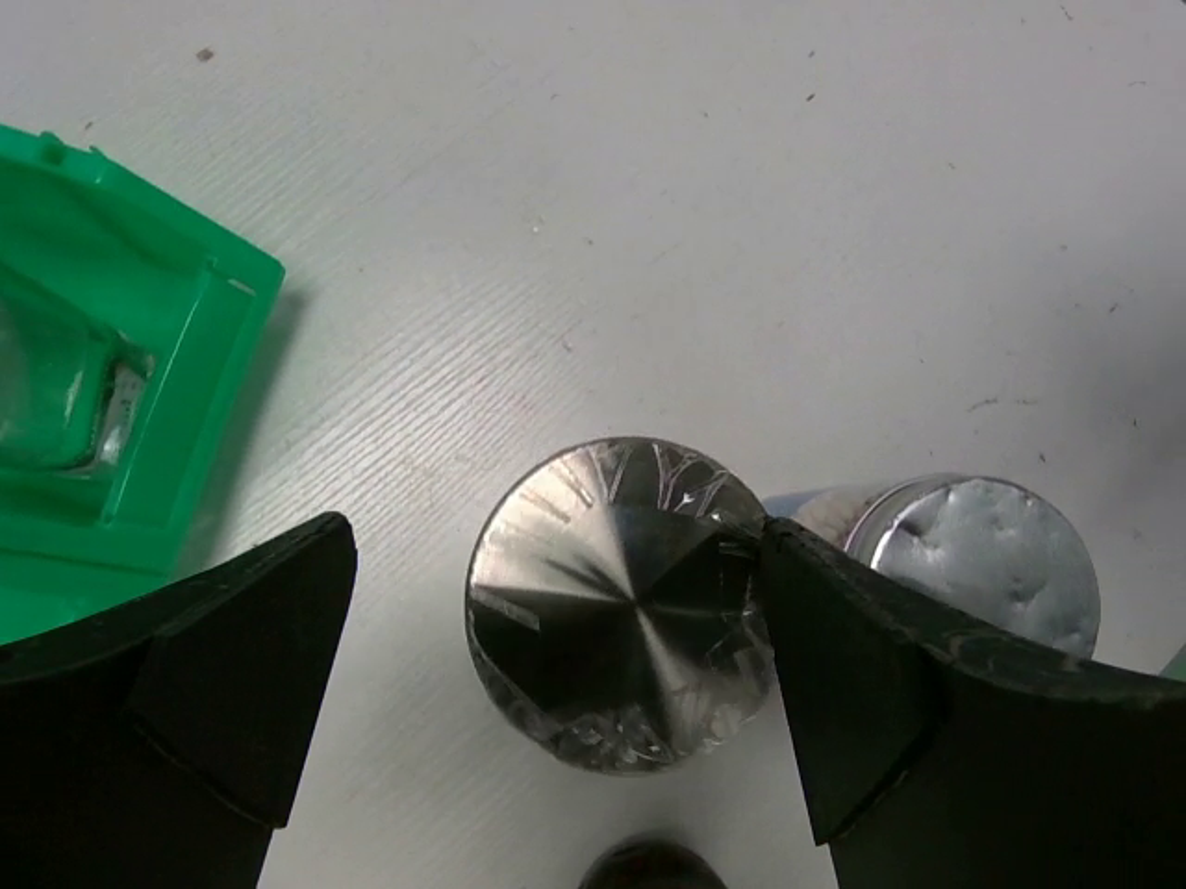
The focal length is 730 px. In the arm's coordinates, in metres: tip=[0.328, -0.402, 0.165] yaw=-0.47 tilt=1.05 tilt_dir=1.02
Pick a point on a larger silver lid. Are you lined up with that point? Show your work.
Larger silver lid: at (619, 647)
Going straight down, the gripper lands at: (552, 533)
Error right in the picture ≈ 0.014 m
Error up in the picture ≈ -0.022 m
Picture right, in the arm's axes = (cos(yaw), sin(yaw)) = (cos(-0.47), sin(-0.47)) = (0.892, -0.453)
Picture up, in the arm's axes = (-sin(yaw), cos(yaw)) = (0.453, 0.892)
Move = error right × picture right + error up × picture up = 0.014 × (0.892, -0.453) + (-0.022) × (0.453, 0.892) = (0.003, -0.026) m
Target = tip + move = (0.328, -0.402) + (0.003, -0.026) = (0.331, -0.428) m
Distance to move = √(0.003² + (-0.026)²) = 0.026 m
Lined up (within 0.02 m)? 0.026 ≥ 0.02, so no
